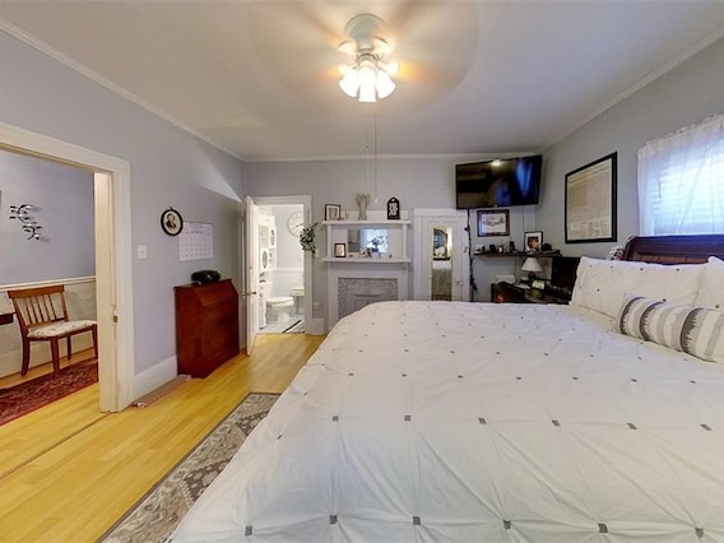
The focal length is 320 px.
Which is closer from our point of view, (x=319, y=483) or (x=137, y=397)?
(x=319, y=483)

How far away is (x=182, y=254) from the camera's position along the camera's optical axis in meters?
3.26

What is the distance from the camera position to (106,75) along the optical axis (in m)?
2.25

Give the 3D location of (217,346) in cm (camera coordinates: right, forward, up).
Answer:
(-162, 342, -83)

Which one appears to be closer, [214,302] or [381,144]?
[214,302]

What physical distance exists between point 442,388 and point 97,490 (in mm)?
1989

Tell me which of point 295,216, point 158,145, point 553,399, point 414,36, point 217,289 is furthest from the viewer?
point 295,216

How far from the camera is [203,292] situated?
328 centimetres

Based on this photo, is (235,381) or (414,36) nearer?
(414,36)

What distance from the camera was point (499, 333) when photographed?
1.84 metres

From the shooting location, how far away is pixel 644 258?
96.0 inches

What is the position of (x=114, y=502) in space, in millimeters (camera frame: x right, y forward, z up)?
(-1302, 1588, -1210)

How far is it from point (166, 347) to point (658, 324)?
3714 millimetres

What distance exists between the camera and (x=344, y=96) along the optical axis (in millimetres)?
2657

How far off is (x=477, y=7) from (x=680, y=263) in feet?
6.59

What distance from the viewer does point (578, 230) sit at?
3477 mm

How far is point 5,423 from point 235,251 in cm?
270

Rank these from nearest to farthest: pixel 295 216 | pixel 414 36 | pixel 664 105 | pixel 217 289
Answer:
pixel 414 36
pixel 664 105
pixel 217 289
pixel 295 216

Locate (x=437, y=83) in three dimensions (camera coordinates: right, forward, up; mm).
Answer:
(582, 2487, 1468)

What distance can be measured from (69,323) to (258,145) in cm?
303

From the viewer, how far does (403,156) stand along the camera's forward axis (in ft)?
14.7

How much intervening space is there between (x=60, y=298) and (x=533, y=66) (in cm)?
530

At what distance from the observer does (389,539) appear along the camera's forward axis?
0.75m
